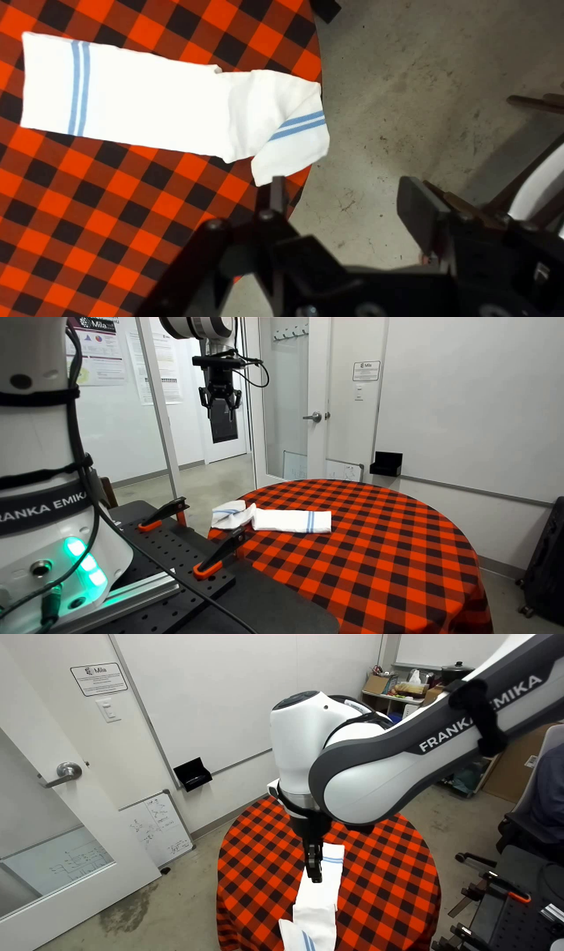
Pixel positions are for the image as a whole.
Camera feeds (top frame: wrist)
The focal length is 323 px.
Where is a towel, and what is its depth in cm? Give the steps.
Pixel: (154, 100)
Opposite edges: (23, 89), (330, 138)
Apparent span = √((330 - 23)² + (138 - 89)²) = 311 px
True span ≈ 47.8 cm
Depth = focal length × true span / apparent span = 323 × 47.8 / 311 = 49.6 cm
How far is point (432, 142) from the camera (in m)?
1.391
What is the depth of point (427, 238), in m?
0.138
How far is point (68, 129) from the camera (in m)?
0.511
